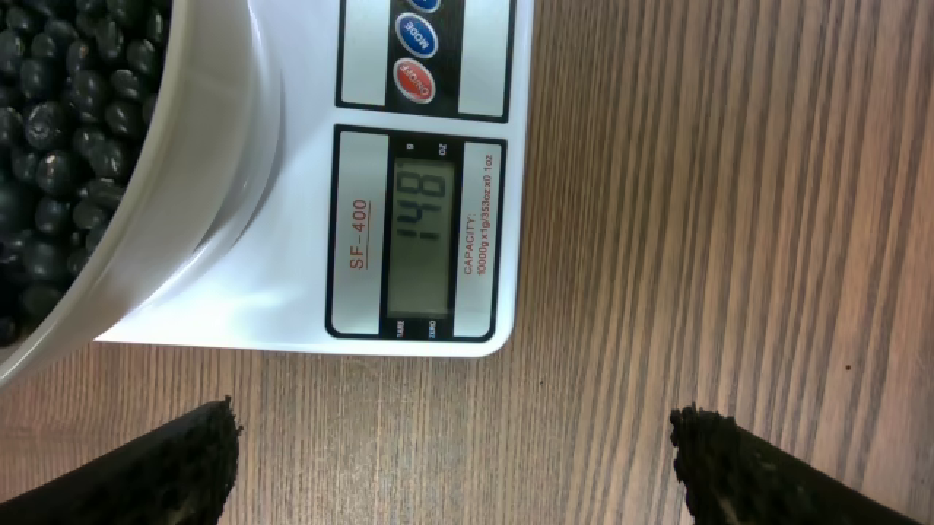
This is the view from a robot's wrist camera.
- The scale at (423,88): left or right of the hand?
= left
- To grab the bowl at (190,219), do I steer left or right?
= left
- Distance from the jaw tips to the scale along the approach axis (m)? A rough figure will do.
= 0.09
